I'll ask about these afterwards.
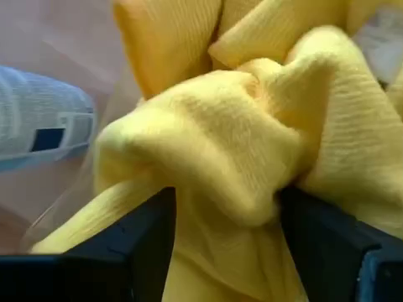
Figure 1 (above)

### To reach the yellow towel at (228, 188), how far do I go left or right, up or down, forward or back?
Left 0.1 in, up 0.5 in, back 0.6 in.

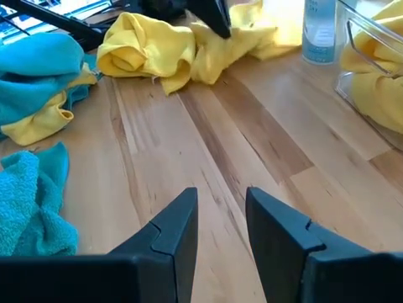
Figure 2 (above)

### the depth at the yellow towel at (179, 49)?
Approx. 17.6 in.

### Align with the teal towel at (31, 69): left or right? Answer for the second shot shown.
Left.

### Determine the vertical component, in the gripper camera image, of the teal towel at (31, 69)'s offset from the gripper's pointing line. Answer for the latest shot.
Up 1.3 in.

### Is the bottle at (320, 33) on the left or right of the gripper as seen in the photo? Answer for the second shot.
Right.

